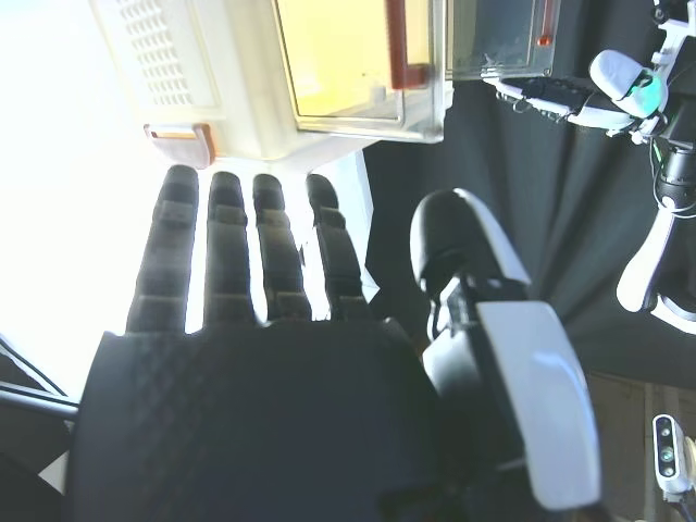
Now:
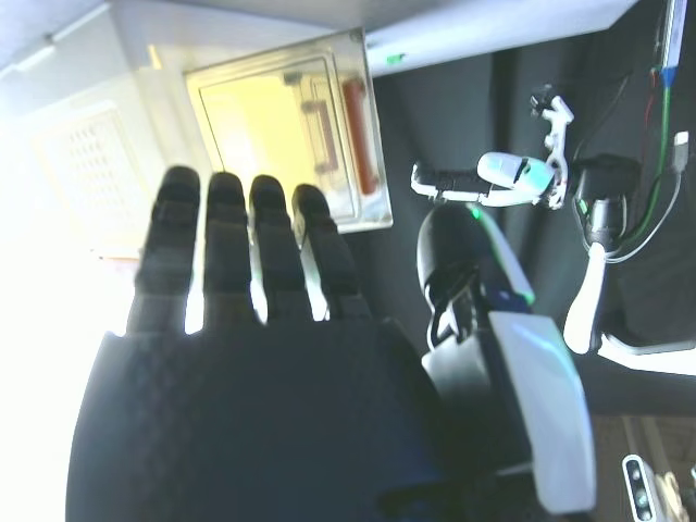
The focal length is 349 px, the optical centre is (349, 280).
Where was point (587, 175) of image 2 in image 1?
[684, 112]
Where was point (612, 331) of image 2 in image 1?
[669, 293]
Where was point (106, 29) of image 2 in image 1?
out of view
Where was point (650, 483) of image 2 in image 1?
[679, 442]
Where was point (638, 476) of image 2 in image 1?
[668, 434]
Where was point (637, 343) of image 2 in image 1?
[692, 308]
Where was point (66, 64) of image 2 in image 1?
out of view
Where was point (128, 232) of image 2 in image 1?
[184, 105]
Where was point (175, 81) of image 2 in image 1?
out of view
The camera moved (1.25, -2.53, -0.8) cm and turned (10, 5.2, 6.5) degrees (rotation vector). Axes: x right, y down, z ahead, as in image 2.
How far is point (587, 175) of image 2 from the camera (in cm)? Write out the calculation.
Match in image 1: (684, 112)
Lens distortion: too large to triangulate
Depth ≈ 43.9 cm
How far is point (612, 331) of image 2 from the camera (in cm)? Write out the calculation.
Match in image 1: (669, 293)
Lens distortion: too large to triangulate
Depth ≈ 53.1 cm
